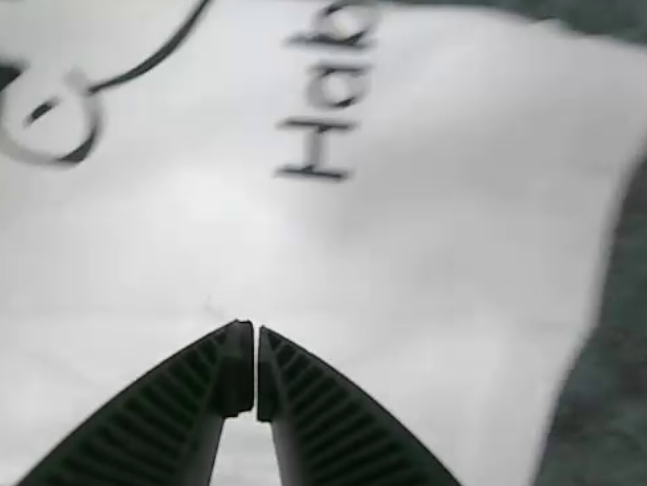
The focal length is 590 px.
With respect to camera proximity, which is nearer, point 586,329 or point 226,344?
point 226,344

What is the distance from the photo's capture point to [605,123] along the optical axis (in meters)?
0.169

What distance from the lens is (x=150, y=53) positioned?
6.45 inches

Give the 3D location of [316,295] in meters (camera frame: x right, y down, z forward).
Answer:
(-0.002, 0.016, 0.178)

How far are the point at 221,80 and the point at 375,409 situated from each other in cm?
10.4

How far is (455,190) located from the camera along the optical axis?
0.565ft

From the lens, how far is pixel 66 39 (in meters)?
0.163

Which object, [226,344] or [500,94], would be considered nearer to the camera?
[226,344]

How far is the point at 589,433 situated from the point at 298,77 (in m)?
0.139

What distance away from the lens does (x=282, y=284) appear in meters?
0.177

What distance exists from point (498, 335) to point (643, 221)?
0.052 m

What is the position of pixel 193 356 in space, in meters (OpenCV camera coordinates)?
(-0.026, 0.022, 0.116)

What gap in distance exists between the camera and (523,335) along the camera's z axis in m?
0.181

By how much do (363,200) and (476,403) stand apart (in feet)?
0.237

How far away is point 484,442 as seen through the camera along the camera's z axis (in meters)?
0.189

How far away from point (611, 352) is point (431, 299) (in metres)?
0.056

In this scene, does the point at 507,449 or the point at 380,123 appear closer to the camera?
the point at 380,123

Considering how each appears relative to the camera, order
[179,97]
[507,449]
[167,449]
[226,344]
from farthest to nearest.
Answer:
[507,449] → [179,97] → [226,344] → [167,449]

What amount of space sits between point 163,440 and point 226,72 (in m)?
0.106

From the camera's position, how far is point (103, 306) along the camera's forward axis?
17.8cm

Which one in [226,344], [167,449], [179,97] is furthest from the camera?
[179,97]

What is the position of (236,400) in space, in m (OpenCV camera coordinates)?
(-0.018, 0.032, 0.119)

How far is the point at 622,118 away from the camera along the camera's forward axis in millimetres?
169
